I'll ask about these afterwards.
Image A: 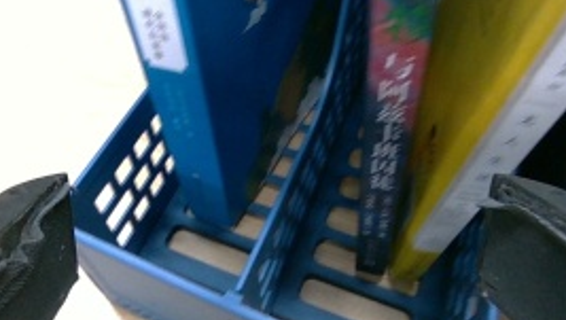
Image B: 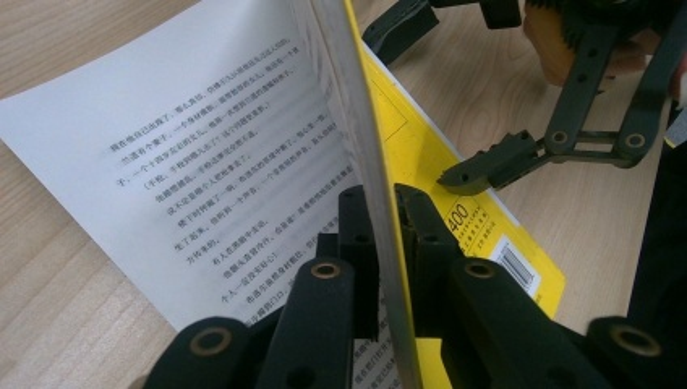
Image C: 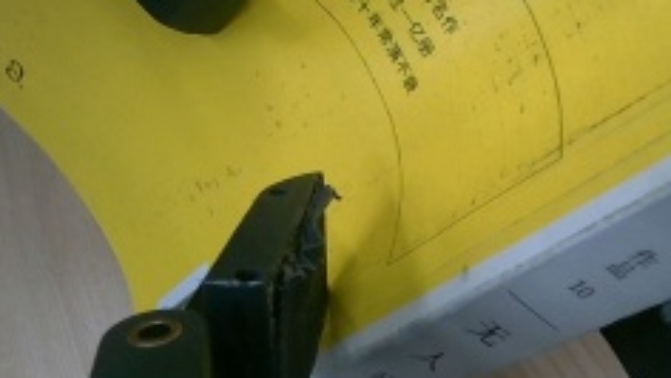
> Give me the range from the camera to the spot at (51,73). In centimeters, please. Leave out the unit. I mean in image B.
15.2
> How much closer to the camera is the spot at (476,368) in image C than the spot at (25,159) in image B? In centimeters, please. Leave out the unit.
3.7
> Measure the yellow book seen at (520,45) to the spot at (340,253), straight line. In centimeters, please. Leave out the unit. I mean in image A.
16.3
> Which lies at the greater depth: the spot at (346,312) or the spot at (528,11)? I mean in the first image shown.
spot at (346,312)
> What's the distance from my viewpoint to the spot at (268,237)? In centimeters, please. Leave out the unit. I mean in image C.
8.2
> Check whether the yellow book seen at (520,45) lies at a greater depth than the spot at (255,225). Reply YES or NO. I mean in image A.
NO
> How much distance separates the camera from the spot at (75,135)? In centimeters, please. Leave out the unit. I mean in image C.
16.6
